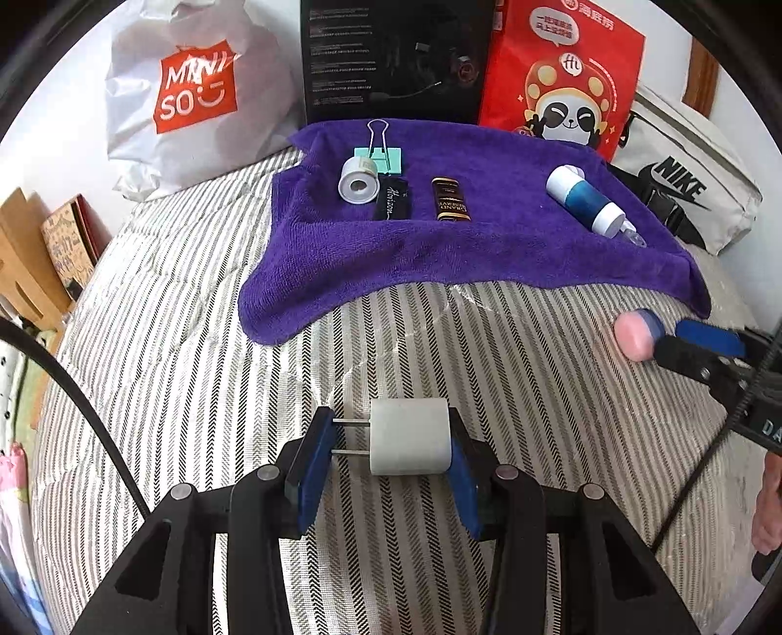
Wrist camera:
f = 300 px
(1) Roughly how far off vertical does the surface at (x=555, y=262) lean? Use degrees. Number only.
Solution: 9
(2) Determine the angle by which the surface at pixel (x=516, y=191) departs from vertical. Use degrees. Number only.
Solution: 89
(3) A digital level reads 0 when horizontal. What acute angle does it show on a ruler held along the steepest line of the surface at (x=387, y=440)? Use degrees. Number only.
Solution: 5
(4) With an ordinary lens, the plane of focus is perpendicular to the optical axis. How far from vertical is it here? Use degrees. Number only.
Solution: 53
